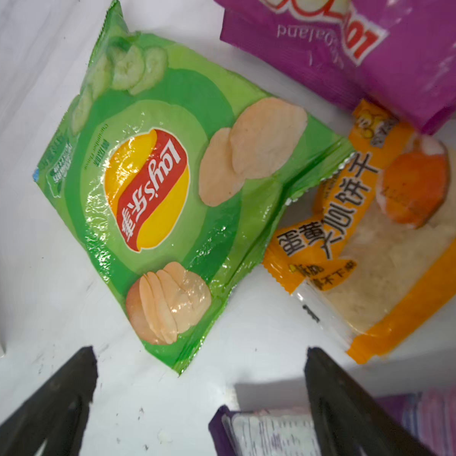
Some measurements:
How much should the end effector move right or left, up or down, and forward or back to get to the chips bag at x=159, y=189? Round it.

left by 2 cm, up by 3 cm, forward by 10 cm

